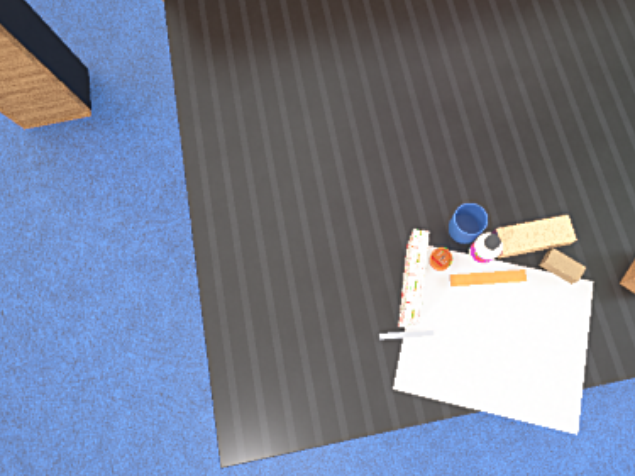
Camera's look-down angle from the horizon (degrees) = 74°
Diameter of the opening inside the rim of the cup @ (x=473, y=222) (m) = 0.063 metres
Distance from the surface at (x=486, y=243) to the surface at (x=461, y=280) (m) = 0.112 metres
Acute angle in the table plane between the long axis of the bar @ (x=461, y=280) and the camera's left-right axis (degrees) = 3°
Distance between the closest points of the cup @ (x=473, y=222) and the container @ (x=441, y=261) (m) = 0.032 metres
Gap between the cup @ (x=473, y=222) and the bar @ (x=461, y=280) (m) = 0.067 metres
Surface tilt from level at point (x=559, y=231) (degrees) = 0°
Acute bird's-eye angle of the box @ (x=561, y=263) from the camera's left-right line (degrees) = 35°
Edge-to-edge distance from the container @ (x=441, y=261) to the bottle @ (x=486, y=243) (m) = 0.039 metres
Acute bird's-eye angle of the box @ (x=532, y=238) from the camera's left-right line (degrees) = 10°
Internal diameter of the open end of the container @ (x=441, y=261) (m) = 0.044 metres
